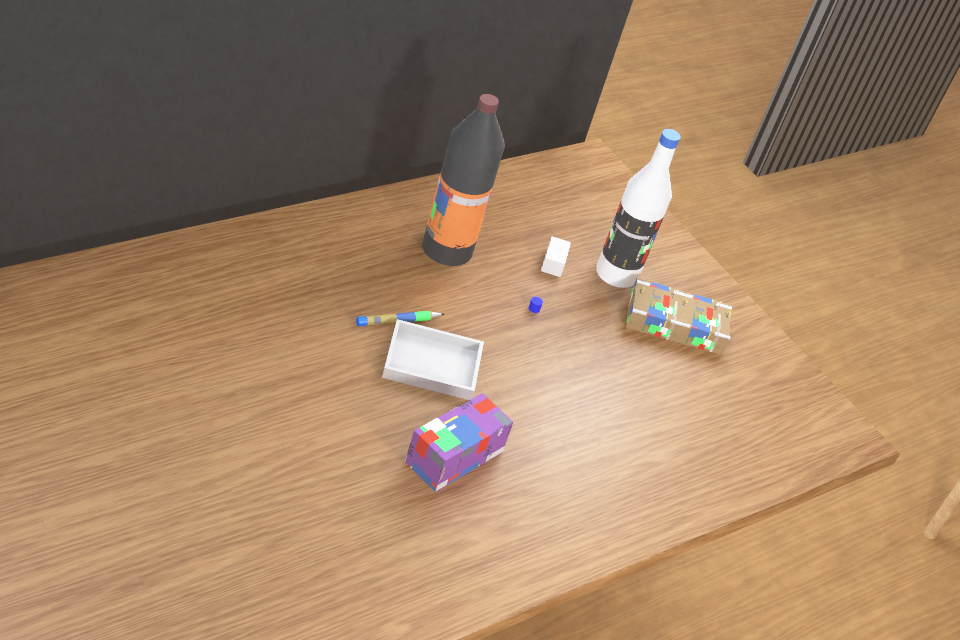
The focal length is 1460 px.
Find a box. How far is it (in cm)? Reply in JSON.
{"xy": [458, 441], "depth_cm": 206.8}
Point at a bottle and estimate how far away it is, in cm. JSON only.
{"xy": [465, 185], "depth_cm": 232.9}
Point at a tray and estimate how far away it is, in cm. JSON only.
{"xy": [433, 360], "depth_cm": 227.0}
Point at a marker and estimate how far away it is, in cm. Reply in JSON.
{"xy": [394, 318], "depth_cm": 230.4}
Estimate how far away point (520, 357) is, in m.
2.324
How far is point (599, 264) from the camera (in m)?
2.511
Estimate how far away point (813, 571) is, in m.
2.953
